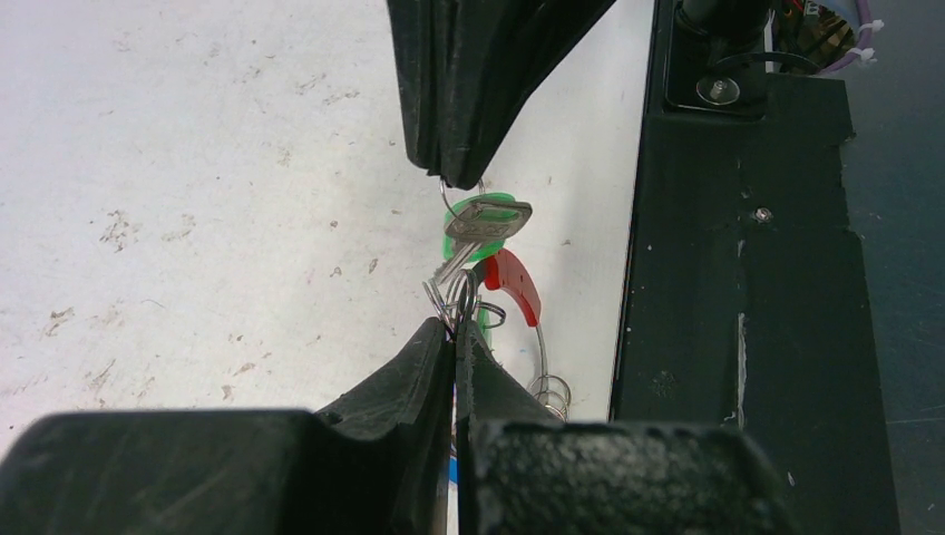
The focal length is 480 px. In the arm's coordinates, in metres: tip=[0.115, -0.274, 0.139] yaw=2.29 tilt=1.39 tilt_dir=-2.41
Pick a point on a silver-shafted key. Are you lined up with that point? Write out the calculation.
Silver-shafted key: at (490, 222)
Where the gripper would land if lowered straight down: (476, 418)
Offset right in the picture ≈ 0.013 m
Offset up in the picture ≈ 0.024 m
Picture right, in the arm's axes = (cos(yaw), sin(yaw)) = (cos(2.29), sin(2.29)) = (-0.659, 0.752)
Picture up, in the arm's axes = (-sin(yaw), cos(yaw)) = (-0.752, -0.659)
Move = offset right * picture right + offset up * picture up = 0.013 * (-0.659, 0.752) + 0.024 * (-0.752, -0.659) = (-0.027, -0.006) m
Goal = tip + move = (0.115, -0.274) + (-0.027, -0.006) = (0.088, -0.280) m
Length of the move = sqrt((-0.027)^2 + (-0.006)^2) = 0.028 m
Lined up (within 0.02 m)? 0.028 >= 0.02, so no
